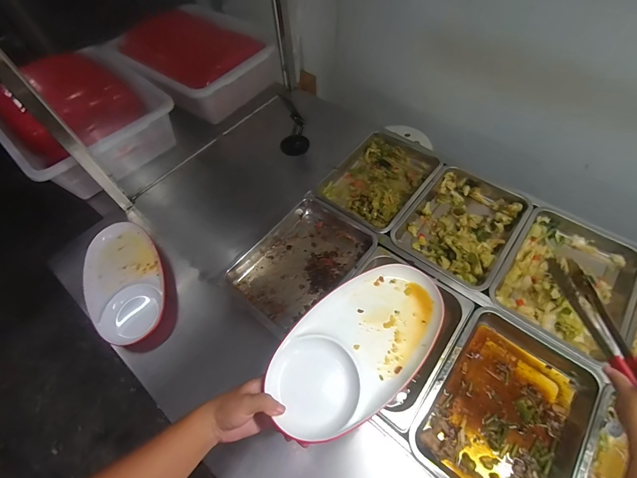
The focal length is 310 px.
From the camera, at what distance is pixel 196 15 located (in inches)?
42.76

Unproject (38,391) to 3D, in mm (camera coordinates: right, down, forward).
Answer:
(-1250, 679, 1370)

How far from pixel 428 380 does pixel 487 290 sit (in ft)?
0.838

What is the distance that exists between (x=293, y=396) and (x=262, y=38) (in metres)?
1.395

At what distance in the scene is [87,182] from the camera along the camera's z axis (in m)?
0.883

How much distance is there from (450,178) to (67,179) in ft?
3.566

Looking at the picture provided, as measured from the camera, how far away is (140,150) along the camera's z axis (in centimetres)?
93.7

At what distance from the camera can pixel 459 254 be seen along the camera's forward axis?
0.771 meters

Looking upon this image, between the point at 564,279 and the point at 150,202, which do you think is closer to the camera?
the point at 564,279

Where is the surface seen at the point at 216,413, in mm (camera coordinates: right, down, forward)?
(-140, 241, 423)

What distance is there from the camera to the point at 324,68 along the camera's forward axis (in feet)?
5.011

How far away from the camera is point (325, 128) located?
1109mm

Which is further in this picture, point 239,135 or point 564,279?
point 239,135

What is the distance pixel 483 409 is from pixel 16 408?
1824 mm

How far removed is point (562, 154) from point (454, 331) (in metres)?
1.993

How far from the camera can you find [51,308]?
5.094ft

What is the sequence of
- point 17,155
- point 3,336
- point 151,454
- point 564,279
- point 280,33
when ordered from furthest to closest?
point 3,336 > point 280,33 > point 17,155 > point 564,279 > point 151,454

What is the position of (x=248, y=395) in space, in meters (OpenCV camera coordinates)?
(-0.095, 0.213, 0.416)

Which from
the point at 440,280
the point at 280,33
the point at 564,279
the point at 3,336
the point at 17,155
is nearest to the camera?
the point at 564,279

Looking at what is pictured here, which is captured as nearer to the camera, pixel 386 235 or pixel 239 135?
pixel 386 235

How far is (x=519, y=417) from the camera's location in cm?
61.2

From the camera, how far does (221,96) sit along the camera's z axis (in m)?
0.987

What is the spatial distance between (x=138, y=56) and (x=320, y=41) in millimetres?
791
